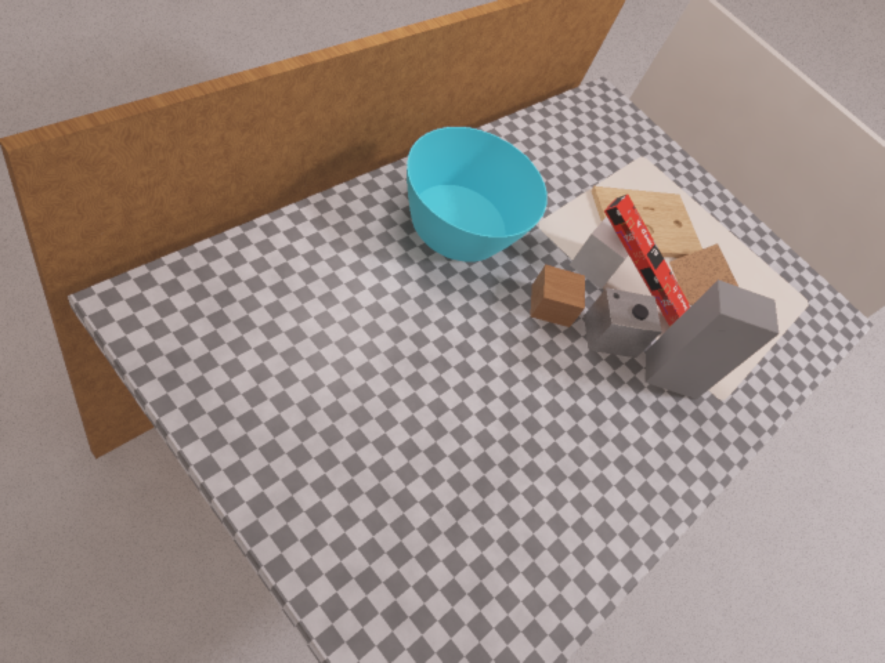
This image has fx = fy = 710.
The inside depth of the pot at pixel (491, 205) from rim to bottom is 0.098 m.
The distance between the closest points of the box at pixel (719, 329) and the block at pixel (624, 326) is 0.015 m.
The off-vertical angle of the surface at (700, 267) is 50°.
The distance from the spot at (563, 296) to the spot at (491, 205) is 0.231 m.
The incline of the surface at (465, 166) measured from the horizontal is 70°.
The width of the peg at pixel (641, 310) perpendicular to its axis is 0.025 m.
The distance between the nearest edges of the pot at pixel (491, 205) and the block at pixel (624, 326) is 0.142 m.
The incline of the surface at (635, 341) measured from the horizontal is 90°.
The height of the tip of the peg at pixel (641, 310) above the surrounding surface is 0.006 m.
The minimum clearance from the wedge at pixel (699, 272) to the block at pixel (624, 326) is 0.133 m.
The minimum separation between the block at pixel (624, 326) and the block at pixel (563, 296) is 0.024 m.
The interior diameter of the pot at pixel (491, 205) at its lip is 0.221 m.
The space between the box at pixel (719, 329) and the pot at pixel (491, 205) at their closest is 0.252 m.
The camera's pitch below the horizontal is 53°.
